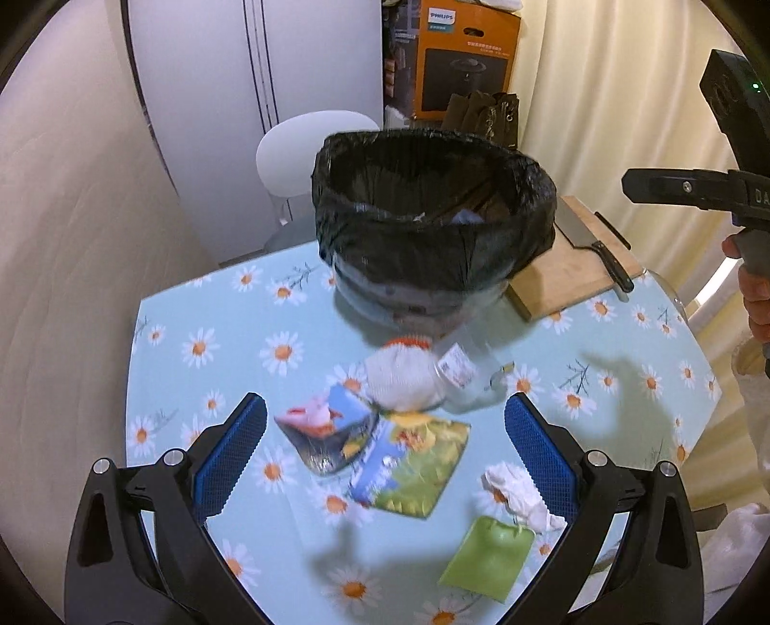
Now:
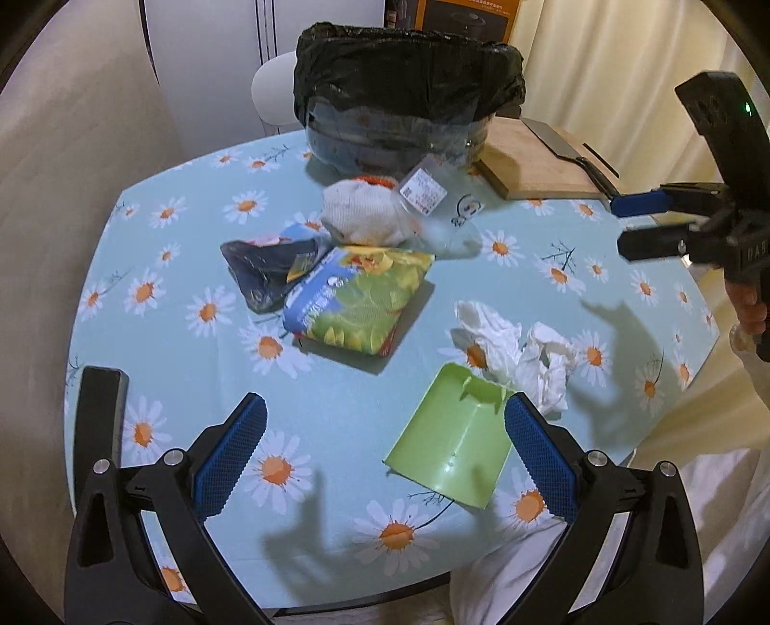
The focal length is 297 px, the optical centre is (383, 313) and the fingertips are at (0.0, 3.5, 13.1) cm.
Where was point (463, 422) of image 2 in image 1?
[493, 546]
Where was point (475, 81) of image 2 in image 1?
[514, 246]
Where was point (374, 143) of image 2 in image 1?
[409, 309]
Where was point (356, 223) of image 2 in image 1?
[400, 400]
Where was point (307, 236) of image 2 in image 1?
[357, 416]
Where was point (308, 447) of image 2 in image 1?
[377, 573]
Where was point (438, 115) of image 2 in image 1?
[473, 285]
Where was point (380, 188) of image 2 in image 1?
[417, 352]
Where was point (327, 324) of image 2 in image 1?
[387, 498]
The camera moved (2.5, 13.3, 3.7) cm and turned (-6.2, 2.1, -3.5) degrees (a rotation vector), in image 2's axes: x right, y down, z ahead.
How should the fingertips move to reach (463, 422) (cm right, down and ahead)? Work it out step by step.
In image 1: (493, 546)
Lens distortion: too large to triangulate
Depth by eye ≈ 20.4 cm
Right of the camera ≈ 5.9 cm
Down from the camera ≈ 8.1 cm
From the fingertips = (right, down, depth) - fingertips = (5.9, 8.1, 20.4) - (0.0, 3.5, 13.1) = (5.9, 4.6, 7.3) cm
Is that point where the fingertips would close? no
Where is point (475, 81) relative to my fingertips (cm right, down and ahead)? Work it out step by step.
In image 1: (514, 246)
Lens distortion: too large to triangulate
Depth by eye ≈ 19.7 cm
Right of the camera ≈ 8.3 cm
Down from the camera ≈ -20.9 cm
From the fingertips = (right, down, depth) - fingertips = (8.3, -20.9, 19.7) - (0.0, 3.5, 13.1) = (8.3, -24.4, 6.6) cm
Is that point where the fingertips would close? no
